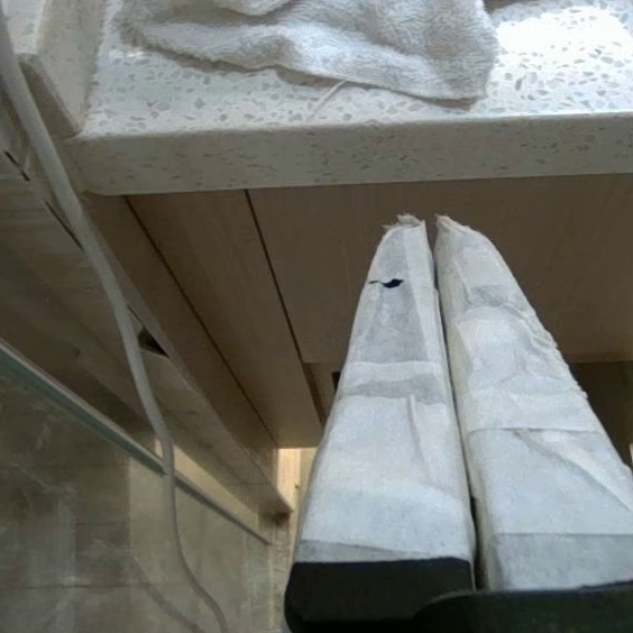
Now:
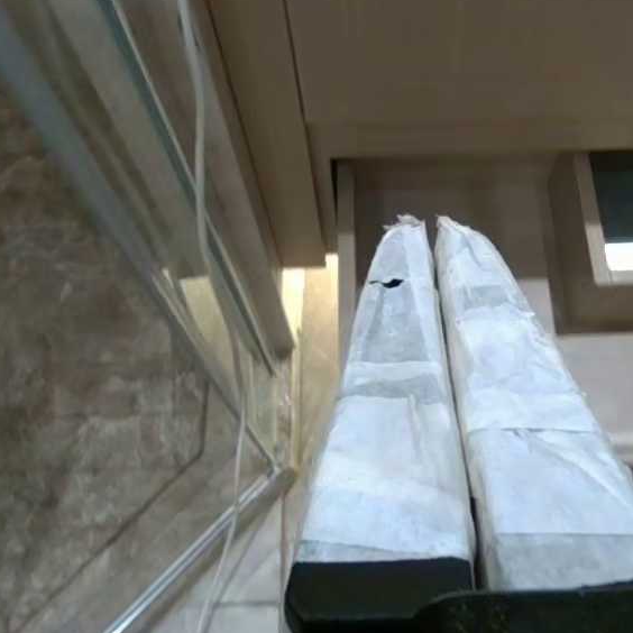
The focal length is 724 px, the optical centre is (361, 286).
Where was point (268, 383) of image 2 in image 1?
[264, 553]
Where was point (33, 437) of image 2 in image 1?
[6, 613]
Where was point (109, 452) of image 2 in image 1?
[92, 632]
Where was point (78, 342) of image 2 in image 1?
[56, 497]
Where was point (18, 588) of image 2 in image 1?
out of view
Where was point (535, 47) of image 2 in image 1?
[591, 296]
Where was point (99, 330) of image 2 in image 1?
[80, 482]
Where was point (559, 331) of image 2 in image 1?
hidden
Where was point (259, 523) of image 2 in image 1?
out of view
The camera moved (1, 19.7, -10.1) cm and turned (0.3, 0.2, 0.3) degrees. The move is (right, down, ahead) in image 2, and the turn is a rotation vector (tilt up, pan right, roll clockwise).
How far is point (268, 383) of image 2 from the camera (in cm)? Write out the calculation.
Match in image 1: (264, 553)
Lens distortion: small
Without the rotation = (264, 553) rotated by (-0.3, -0.2, -0.3) degrees = (263, 558)
Disparity in y = 558 - 383 = 175 px
Pixels from centre = 558 - 286 = 272 px
Depth = (focal length * move down - pixels from centre * move ahead) / disparity = (724 * 19.7 - 272 * (-10.1)) / 175 = (14262.8 - (-2747.2)) / 175 = 17010 / 175 = 97.2 cm
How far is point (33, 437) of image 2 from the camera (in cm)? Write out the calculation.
Match in image 1: (6, 613)
Lens distortion: small
Without the rotation = (6, 613) rotated by (-0.3, -0.2, -0.3) degrees = (4, 620)
Disparity in y = 620 - 437 = 183 px
Pixels from centre = 620 - 286 = 334 px
Depth = (focal length * move down - pixels from centre * move ahead) / disparity = (724 * 19.7 - 334 * (-10.1)) / 183 = (14262.8 - (-3373.4)) / 183 = 17636.2 / 183 = 96.4 cm
